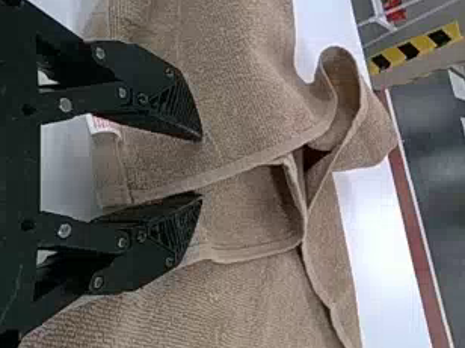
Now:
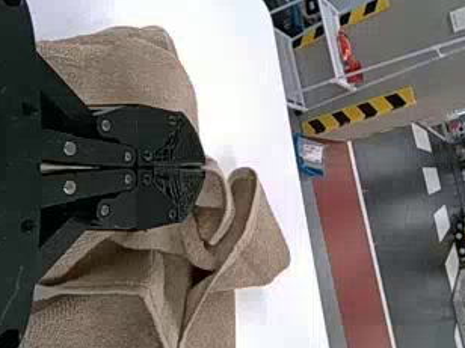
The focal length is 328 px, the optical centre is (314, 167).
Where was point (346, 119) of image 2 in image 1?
[386, 63]
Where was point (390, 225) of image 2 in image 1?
[428, 177]
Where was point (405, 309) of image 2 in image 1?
[447, 257]
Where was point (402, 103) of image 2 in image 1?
[447, 39]
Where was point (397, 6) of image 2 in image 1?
out of view
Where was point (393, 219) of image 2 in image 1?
[431, 171]
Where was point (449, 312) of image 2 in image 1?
out of view
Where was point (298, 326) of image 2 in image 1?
[384, 226]
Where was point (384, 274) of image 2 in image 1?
[426, 223]
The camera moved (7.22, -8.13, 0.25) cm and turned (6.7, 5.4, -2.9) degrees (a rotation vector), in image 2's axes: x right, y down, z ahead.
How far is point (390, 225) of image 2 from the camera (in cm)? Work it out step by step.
Match in image 1: (428, 177)
Lens distortion: small
Corrected for the turn = (428, 177) rotated by (-6.7, -5.4, 2.9) degrees = (394, 220)
Parallax in y = 220 - 225 = -5 px, too small to triangulate
Depth by eye: about 371.9 cm
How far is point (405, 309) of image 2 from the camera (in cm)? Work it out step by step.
Match in image 1: (447, 257)
Lens distortion: small
Corrected for the turn = (447, 257) rotated by (-6.7, -5.4, 2.9) degrees = (411, 302)
Parallax in y = 302 - 309 = -7 px, too small to triangulate
Depth by eye: about 346.9 cm
